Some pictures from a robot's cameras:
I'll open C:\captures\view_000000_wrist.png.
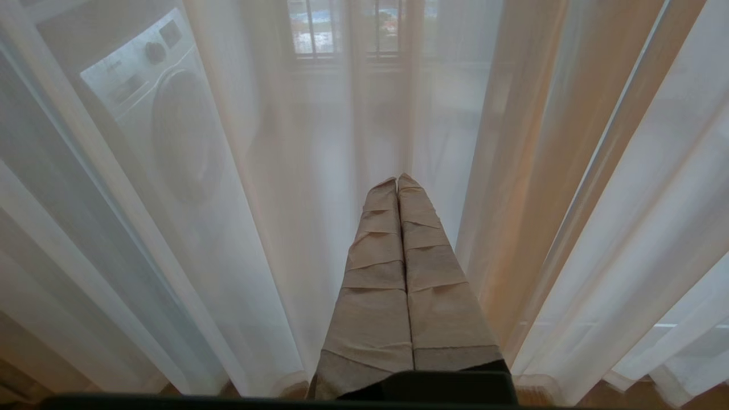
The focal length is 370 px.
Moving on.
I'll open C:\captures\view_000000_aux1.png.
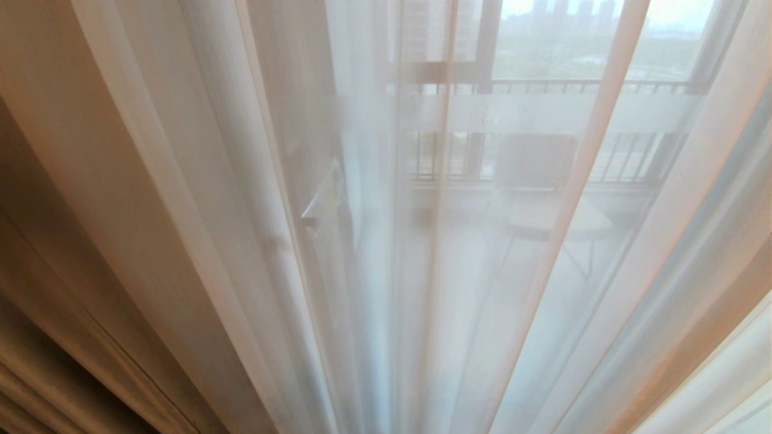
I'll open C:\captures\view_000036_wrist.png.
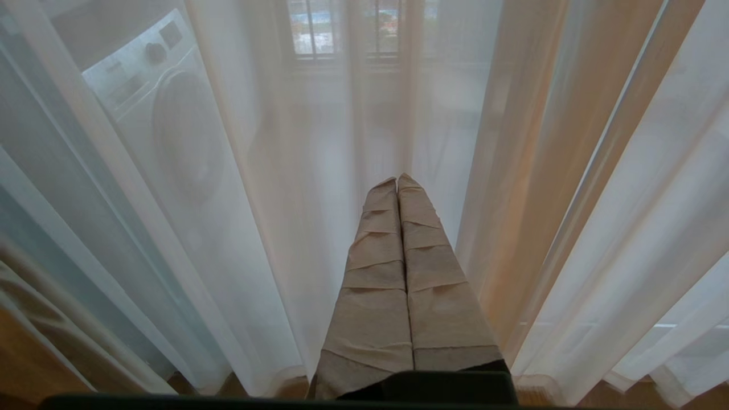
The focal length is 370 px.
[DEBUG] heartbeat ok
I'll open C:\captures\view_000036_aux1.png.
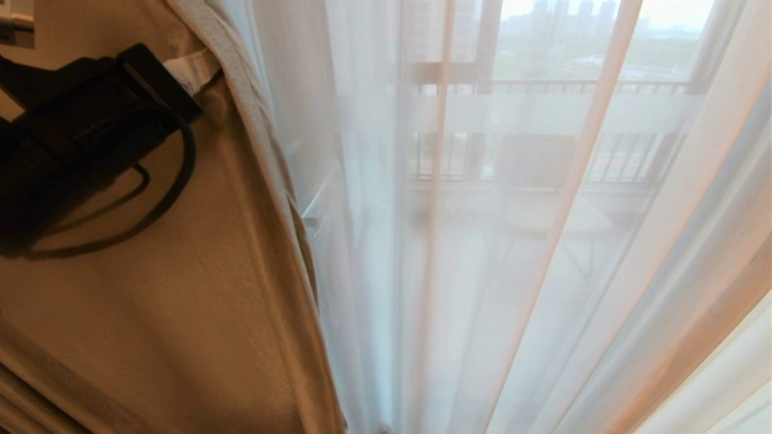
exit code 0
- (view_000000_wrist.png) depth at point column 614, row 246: 61.6 centimeters
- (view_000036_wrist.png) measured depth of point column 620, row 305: 71.0 centimeters
